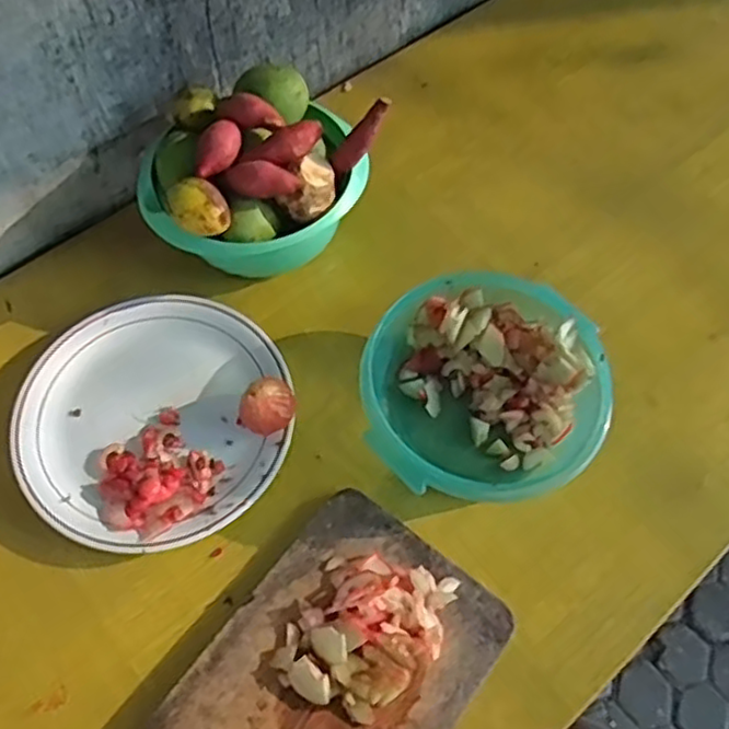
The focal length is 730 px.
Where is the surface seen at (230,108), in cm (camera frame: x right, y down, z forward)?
(-11.3, -21.6, 61.4)

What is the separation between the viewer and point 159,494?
56.1 cm

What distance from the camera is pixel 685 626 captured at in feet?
4.257

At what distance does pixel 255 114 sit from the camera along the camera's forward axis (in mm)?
607

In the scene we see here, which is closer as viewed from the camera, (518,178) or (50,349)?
(50,349)

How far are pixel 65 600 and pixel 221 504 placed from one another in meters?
0.135

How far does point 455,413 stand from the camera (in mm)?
619

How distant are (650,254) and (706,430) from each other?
179 millimetres

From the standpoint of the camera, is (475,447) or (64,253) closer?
(475,447)

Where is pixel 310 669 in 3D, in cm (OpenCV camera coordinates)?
(-3.8, 21.2, 50.5)

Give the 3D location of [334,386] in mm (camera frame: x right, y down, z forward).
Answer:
(-26, 20, 638)

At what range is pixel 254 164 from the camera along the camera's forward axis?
58.3 centimetres

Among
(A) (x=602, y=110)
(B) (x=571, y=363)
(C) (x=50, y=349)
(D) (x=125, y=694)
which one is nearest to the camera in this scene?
(D) (x=125, y=694)

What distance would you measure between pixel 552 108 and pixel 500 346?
0.342m

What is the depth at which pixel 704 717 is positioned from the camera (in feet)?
4.051

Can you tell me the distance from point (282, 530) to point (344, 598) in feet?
0.270

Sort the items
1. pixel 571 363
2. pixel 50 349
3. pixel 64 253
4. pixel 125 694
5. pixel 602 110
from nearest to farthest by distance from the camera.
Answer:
pixel 125 694 → pixel 571 363 → pixel 50 349 → pixel 64 253 → pixel 602 110

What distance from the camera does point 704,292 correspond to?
0.681 metres

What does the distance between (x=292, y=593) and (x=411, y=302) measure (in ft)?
0.818

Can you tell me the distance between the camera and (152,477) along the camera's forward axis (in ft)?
1.848

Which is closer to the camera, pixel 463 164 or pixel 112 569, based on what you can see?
pixel 112 569

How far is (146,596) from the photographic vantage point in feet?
1.808

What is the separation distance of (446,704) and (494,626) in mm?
64
